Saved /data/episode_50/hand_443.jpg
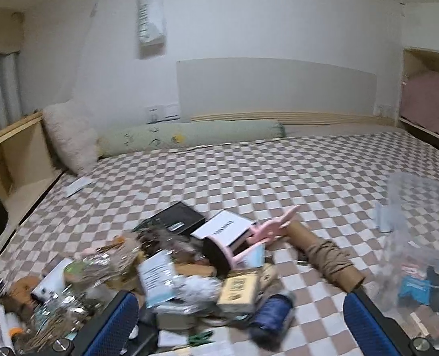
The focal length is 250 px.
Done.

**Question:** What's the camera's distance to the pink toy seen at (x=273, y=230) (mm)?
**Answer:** 486mm.

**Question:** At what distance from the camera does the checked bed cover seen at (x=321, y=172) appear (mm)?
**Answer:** 834mm.

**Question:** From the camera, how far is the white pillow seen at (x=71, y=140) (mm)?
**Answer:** 862mm.

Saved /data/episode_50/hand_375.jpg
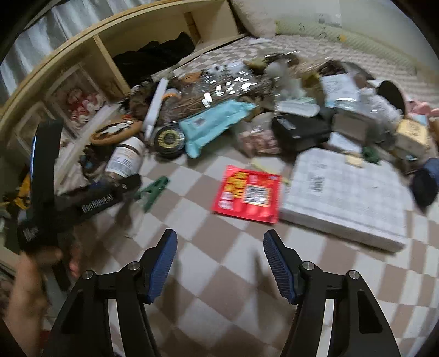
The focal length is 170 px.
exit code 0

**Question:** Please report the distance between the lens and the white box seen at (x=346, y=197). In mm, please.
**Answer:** 135mm.

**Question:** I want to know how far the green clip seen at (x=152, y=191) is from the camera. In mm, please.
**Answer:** 198mm.

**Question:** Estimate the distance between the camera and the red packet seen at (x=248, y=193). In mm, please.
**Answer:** 176mm.

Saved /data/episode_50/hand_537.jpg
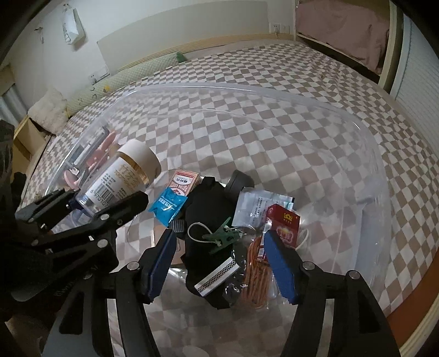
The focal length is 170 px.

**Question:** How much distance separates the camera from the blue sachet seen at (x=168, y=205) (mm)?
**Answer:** 310mm.

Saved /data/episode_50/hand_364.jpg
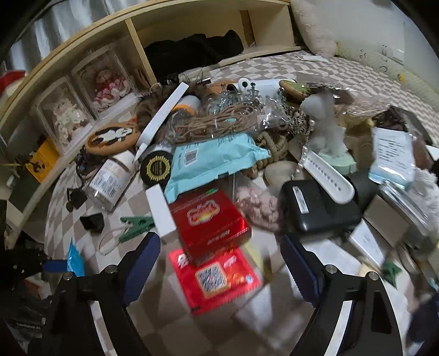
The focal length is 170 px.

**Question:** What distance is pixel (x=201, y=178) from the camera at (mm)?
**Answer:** 158mm.

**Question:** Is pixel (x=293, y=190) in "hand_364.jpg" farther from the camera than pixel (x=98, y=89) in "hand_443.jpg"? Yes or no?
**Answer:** No.

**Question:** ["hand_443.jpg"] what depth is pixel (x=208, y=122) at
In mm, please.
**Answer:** 1170mm.

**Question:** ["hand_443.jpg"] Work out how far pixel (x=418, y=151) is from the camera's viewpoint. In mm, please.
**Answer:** 986mm.

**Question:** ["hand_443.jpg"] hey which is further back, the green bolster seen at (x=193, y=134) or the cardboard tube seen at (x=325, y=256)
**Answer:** The green bolster.

